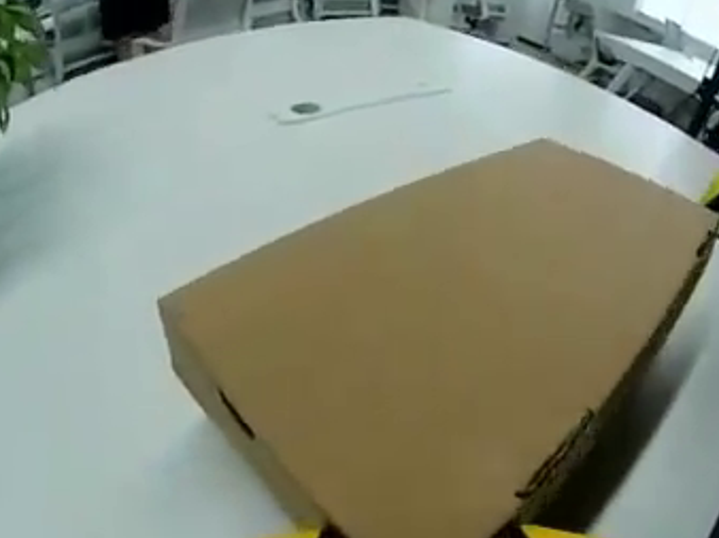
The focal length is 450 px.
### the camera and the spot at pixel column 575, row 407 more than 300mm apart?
No.

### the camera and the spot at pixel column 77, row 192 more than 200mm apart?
Yes.

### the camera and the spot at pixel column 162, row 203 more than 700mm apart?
No.

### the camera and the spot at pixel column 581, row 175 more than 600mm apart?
No.

